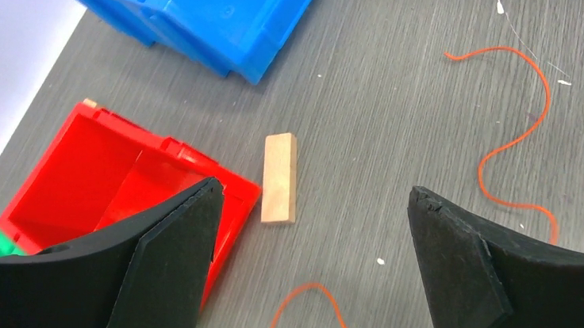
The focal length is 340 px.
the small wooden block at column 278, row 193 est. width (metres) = 0.03
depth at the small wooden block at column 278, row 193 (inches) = 11
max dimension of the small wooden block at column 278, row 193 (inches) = 3
